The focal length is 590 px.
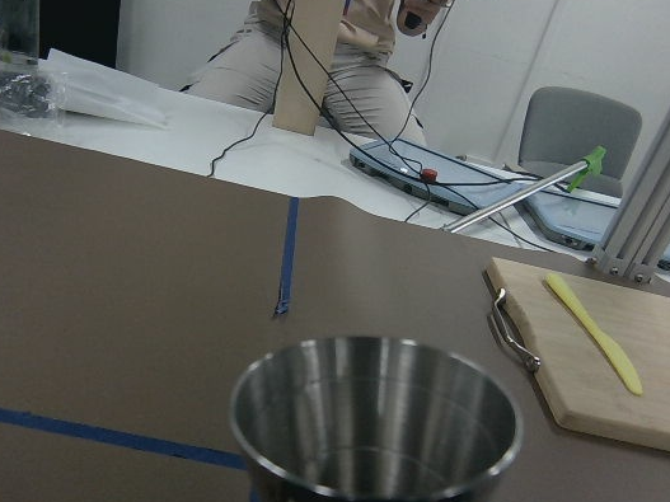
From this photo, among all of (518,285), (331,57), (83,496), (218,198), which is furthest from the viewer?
(331,57)

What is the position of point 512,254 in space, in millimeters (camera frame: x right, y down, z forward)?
(206, 5, 695)

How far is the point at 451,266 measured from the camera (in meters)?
0.628

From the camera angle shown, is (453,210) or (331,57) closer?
(453,210)

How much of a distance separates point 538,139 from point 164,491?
196.5 cm

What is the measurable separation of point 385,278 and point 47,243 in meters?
0.301

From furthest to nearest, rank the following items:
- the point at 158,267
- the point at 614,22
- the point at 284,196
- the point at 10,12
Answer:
the point at 614,22 > the point at 10,12 > the point at 284,196 > the point at 158,267

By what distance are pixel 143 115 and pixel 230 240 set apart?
2.039 feet

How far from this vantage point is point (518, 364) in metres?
0.497

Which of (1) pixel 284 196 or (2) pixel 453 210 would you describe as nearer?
(1) pixel 284 196

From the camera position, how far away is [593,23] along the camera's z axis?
2.479m

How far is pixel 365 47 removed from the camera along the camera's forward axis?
1608 millimetres

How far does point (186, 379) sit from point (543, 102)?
1881 millimetres

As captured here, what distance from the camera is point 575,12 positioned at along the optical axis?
2453mm

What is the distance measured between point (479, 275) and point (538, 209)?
0.566 meters

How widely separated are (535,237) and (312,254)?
630mm

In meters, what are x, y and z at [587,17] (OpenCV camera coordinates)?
(1.029, -0.953, 2.464)

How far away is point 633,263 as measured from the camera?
27.54 inches

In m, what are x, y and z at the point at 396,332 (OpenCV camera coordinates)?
(0.050, 0.067, 0.491)

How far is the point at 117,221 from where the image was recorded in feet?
1.746

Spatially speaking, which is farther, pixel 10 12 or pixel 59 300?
pixel 10 12

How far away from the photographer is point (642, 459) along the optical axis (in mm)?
431

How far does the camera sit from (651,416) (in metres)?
0.453
